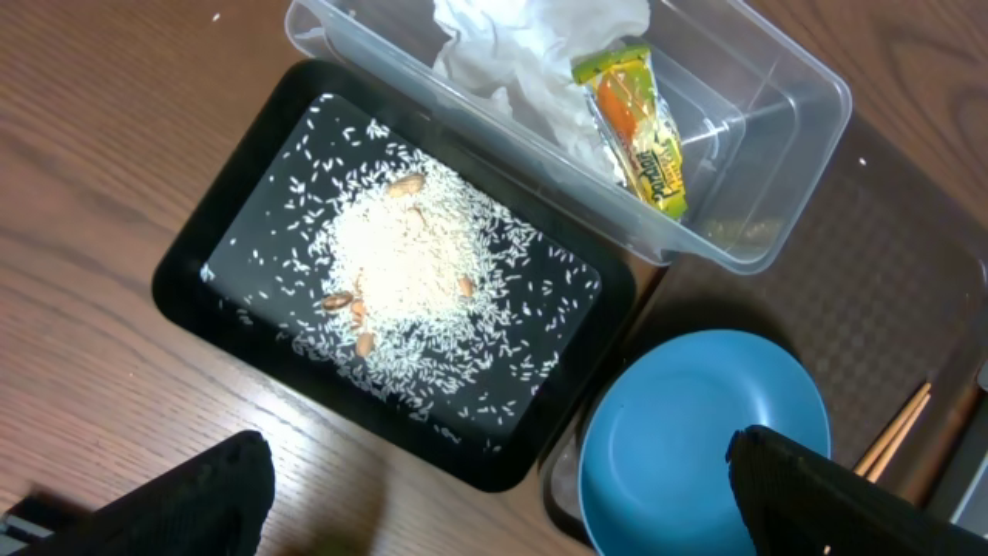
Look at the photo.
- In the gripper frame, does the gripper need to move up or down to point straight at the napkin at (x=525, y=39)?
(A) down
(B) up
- B
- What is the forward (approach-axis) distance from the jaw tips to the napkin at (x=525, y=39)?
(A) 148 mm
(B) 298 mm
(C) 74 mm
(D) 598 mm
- B
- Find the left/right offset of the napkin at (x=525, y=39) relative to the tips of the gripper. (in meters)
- Right: 0.018 m.
